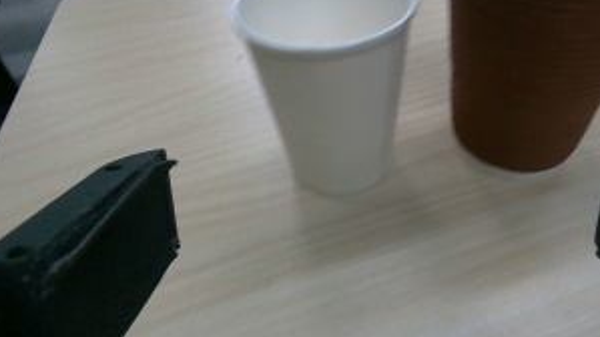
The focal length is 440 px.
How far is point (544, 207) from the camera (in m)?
0.202
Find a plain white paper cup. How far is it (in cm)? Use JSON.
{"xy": [328, 71], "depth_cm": 15.7}
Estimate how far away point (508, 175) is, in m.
0.217
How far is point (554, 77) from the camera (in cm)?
17.0
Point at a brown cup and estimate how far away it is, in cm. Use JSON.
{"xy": [554, 41], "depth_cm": 15.9}
